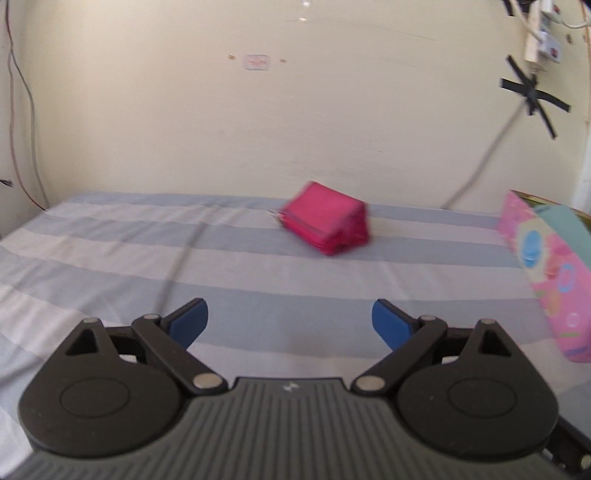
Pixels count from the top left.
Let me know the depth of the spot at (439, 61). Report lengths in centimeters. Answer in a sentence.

The range from the camera to the spot at (439, 61) is 30.9 centimeters.

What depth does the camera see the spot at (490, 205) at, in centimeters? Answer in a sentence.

Looking through the camera, the spot at (490, 205) is about 41.8 centimeters away.

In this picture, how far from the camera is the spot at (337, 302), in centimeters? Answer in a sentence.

In camera coordinates, the spot at (337, 302) has a depth of 22.0 centimeters.

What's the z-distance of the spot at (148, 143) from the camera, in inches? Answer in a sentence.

Looking through the camera, the spot at (148, 143) is about 15.5 inches away.

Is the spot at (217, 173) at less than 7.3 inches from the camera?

No

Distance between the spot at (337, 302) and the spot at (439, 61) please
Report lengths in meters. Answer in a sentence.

The Euclidean distance from the spot at (337, 302) to the spot at (439, 61) measures 0.381 meters.

